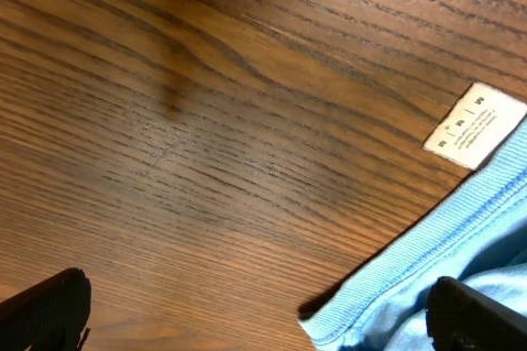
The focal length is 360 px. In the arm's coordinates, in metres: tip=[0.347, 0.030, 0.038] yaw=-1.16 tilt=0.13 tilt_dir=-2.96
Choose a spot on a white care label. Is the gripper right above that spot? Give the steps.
White care label: pixel (487, 113)
Going straight down, the gripper lands at: (262, 184)
Error right in the picture ≈ 0.074 m
Error up in the picture ≈ 0.031 m
Picture right, in the arm's axes = (cos(yaw), sin(yaw)) = (cos(-1.16), sin(-1.16)) = (0.399, -0.917)
Picture up, in the arm's axes = (-sin(yaw), cos(yaw)) = (0.917, 0.399)
Move = error right × picture right + error up × picture up = 0.074 × (0.399, -0.917) + 0.031 × (0.917, 0.399) = (0.058, -0.055) m
New position = tip + move = (0.347, 0.030) + (0.058, -0.055) = (0.405, -0.025) m
Length of the move = √(0.058² + (-0.055)²) = 0.080 m
Lined up (within 0.02 m)? 0.080 ≥ 0.02, so no
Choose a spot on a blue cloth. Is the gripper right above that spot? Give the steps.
Blue cloth: pixel (500, 239)
Going straight down, the gripper lands at: (262, 184)
Error right in the picture ≈ 0.096 m
Error up in the picture ≈ -0.022 m
Picture right, in the arm's axes = (cos(yaw), sin(yaw)) = (cos(-1.16), sin(-1.16)) = (0.399, -0.917)
Picture up, in the arm's axes = (-sin(yaw), cos(yaw)) = (0.917, 0.399)
Move = error right × picture right + error up × picture up = 0.096 × (0.399, -0.917) + (-0.022) × (0.917, 0.399) = (0.018, -0.097) m
New position = tip + move = (0.347, 0.030) + (0.018, -0.097) = (0.365, -0.067) m
Length of the move = √(0.018² + (-0.097)²) = 0.099 m
Lined up (within 0.02 m)? 0.099 ≥ 0.02, so no
